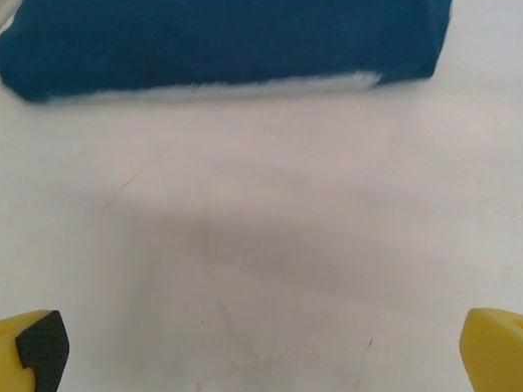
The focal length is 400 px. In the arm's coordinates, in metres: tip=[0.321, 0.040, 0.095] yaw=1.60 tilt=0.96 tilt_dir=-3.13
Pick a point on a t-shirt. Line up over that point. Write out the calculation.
T-shirt: at (225, 18)
Where the gripper would land: (258, 362)
Offset right in the picture ≈ -0.017 m
Offset up in the picture ≈ 0.169 m
Picture right, in the arm's axes = (cos(yaw), sin(yaw)) = (cos(1.60), sin(1.60)) = (-0.029, 1.000)
Picture up, in the arm's axes = (-sin(yaw), cos(yaw)) = (-1.000, -0.029)
Move = offset right * picture right + offset up * picture up = -0.017 * (-0.029, 1.000) + 0.169 * (-1.000, -0.029) = (-0.169, -0.022) m
Goal = tip + move = (0.321, 0.040) + (-0.169, -0.022) = (0.152, 0.018) m
Distance to move = sqrt((-0.169)^2 + (-0.022)^2) = 0.170 m
Lined up before the move (within 0.02 m)? 0.170 >= 0.02, so no
